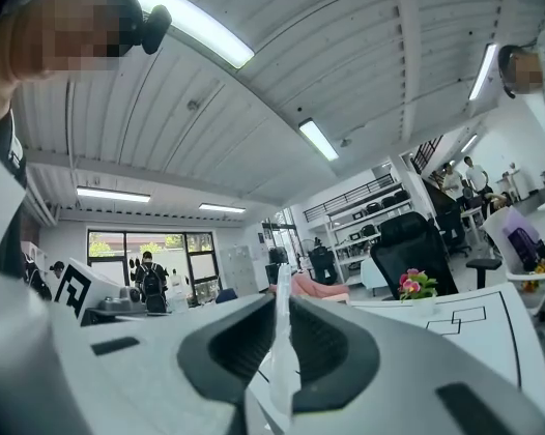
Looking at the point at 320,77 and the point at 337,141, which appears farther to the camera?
the point at 337,141

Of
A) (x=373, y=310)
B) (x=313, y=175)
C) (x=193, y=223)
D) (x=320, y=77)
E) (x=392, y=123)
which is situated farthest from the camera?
(x=193, y=223)

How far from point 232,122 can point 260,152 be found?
30.88 inches

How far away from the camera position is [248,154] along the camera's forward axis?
255.4 centimetres

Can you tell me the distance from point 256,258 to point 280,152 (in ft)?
11.506

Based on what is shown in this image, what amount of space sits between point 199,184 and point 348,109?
2907 mm

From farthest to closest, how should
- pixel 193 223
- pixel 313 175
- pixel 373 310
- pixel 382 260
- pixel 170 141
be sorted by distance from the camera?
pixel 193 223 > pixel 313 175 > pixel 170 141 > pixel 382 260 > pixel 373 310

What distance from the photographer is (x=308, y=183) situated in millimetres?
4062

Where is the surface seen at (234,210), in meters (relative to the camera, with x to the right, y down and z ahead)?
(-0.898, -0.160, 3.684)

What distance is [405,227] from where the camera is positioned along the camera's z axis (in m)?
0.804

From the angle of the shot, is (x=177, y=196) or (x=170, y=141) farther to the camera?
(x=177, y=196)

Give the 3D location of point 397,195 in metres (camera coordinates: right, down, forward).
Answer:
(2.541, -0.469, 2.617)

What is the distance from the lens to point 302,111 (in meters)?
1.916

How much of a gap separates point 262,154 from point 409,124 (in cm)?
295.5

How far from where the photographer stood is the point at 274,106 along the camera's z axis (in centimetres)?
177.2

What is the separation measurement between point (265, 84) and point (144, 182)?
236.7 cm

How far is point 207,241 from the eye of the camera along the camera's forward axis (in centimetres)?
473.6

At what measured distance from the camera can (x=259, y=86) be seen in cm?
147.2

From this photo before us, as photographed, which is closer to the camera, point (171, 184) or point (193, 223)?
point (171, 184)

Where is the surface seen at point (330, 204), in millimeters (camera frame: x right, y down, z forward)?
(1795, -412, 4682)

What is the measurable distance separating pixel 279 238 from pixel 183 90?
4.034 meters

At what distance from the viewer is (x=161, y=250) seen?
12.324ft

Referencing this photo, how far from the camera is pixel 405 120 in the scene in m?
2.145
